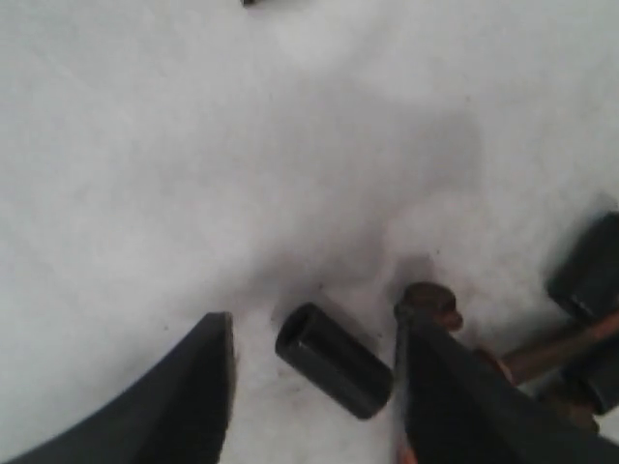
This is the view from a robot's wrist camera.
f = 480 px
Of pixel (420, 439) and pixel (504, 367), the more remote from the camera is pixel (504, 367).
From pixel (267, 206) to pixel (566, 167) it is 10.7cm.
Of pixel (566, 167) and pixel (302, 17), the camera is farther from pixel (566, 167).
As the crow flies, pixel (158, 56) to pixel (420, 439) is 11.8cm.
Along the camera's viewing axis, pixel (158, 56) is 13.6cm out.
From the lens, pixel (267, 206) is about 14.8cm away.
